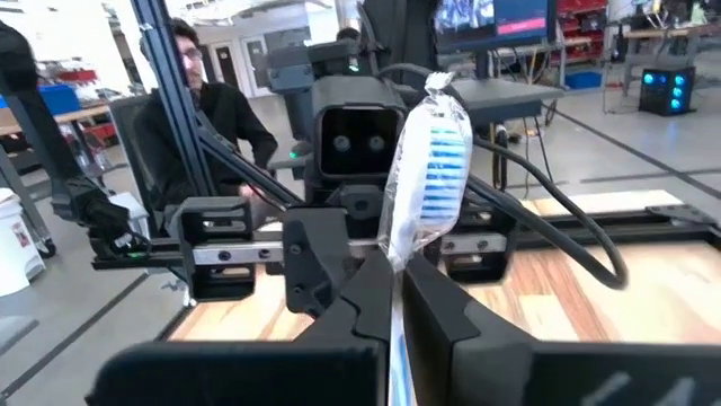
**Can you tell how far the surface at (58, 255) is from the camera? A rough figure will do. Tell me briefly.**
Roughly 282 cm.

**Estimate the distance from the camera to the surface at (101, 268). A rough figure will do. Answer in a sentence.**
Its depth is about 68 cm.

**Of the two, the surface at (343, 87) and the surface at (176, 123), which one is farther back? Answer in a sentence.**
The surface at (176, 123) is further.

